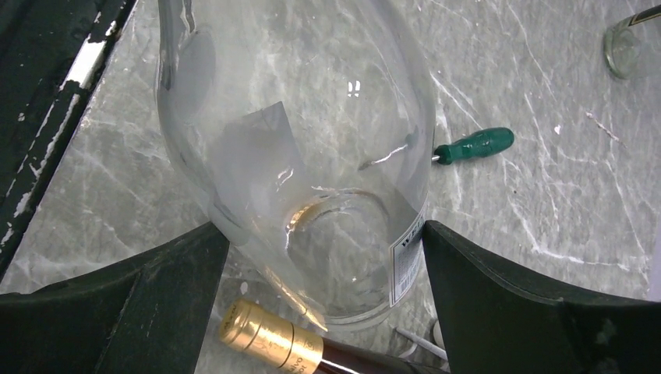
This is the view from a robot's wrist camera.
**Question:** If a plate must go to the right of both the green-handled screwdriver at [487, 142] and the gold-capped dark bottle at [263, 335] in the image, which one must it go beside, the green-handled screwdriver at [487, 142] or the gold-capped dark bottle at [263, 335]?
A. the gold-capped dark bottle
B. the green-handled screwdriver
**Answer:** B

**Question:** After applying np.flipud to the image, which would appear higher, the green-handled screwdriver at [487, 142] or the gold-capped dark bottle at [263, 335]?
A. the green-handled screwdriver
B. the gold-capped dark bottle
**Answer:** B

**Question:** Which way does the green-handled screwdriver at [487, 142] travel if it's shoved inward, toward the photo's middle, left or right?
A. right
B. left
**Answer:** B

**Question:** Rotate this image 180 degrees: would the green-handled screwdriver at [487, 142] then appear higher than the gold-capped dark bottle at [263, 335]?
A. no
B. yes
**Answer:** A

